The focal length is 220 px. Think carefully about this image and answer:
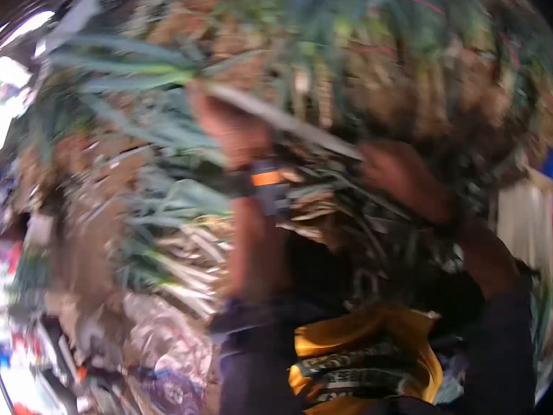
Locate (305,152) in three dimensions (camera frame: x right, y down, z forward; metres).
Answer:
(0.100, -0.189, 0.751)

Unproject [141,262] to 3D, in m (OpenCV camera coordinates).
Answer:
(-0.632, 0.262, 0.888)

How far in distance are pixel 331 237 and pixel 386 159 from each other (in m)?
0.50

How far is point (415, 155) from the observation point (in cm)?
27.4

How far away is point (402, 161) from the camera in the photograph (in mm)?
278

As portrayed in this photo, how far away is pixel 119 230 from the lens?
0.95 meters

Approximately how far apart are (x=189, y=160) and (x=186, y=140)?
0.10 meters

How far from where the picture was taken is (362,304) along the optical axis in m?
0.71

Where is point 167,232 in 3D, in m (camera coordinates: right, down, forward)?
(-0.468, 0.108, 0.875)

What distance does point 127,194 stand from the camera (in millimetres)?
964

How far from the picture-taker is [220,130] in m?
0.28

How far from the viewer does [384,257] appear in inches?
25.44

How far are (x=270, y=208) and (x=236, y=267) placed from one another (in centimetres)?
9.6

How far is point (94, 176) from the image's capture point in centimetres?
107.4

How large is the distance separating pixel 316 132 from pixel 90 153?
1.54 m

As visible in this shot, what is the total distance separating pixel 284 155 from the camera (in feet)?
2.51
